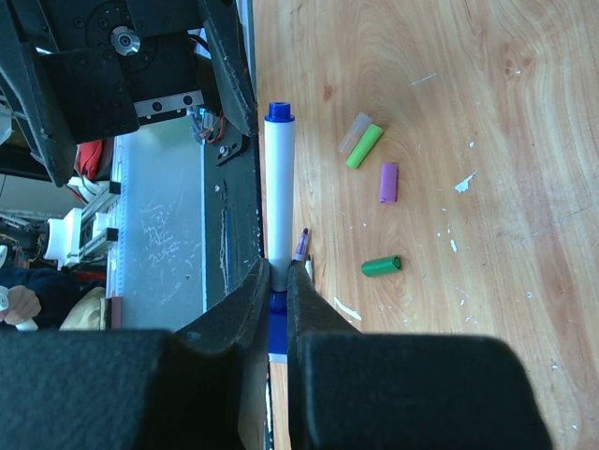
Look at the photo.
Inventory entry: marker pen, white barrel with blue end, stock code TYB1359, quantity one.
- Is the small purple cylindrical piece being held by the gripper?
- No, it is not.
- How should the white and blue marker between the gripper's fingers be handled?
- It should be held firmly but gently around its barrel so that it neither slips nor is crushed.
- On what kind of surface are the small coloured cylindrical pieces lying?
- A light wooden surface
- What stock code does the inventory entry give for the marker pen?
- TYB1359
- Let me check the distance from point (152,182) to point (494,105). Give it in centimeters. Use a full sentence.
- The segment joining point (152,182) and point (494,105) has a length of 60.4 centimeters.
